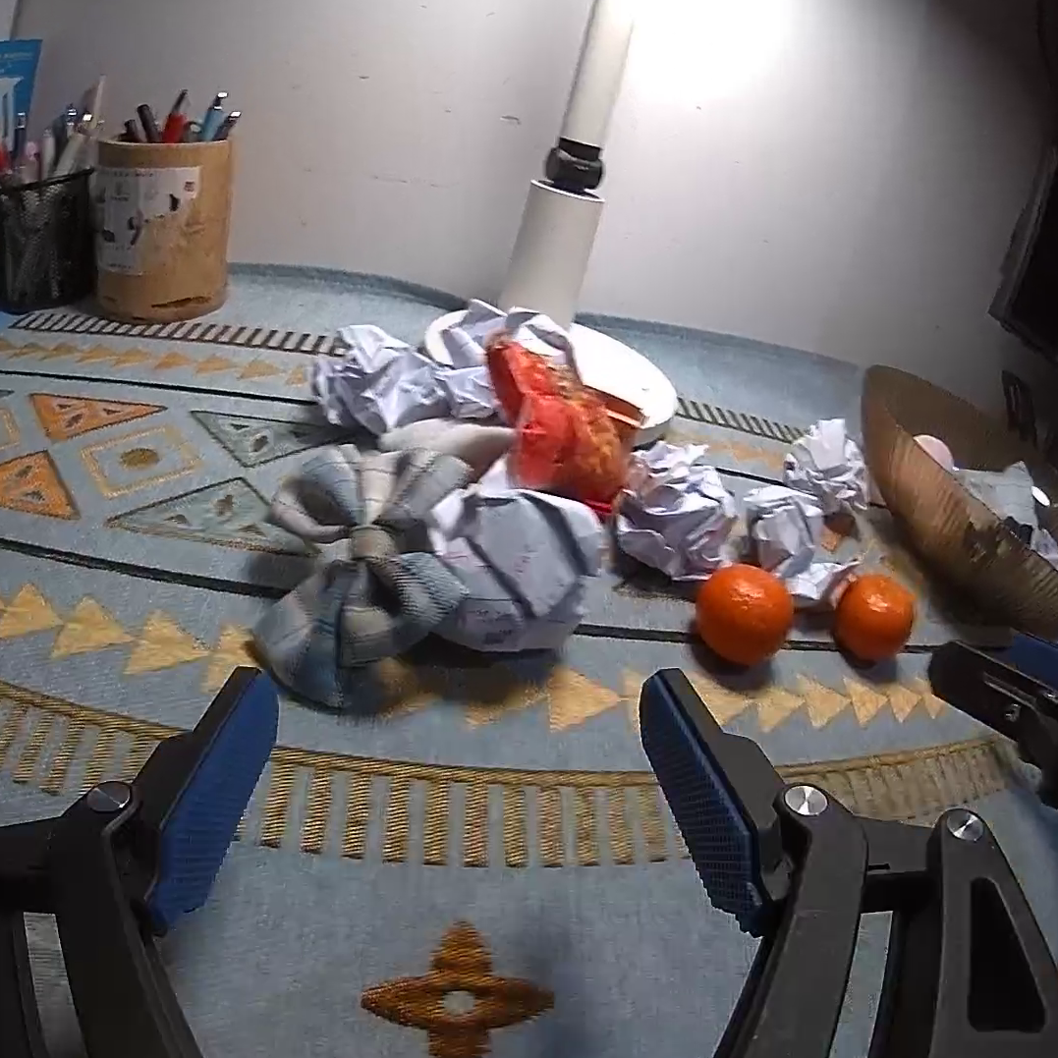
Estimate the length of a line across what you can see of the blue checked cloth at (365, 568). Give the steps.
Physical span ≈ 7.6 cm
Edges: (347, 703), (381, 454)
Apparent span = √((381 - 347)² + (703 - 454)²) = 251 px
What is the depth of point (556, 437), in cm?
18.2
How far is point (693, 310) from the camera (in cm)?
43.1
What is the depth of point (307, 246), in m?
0.405
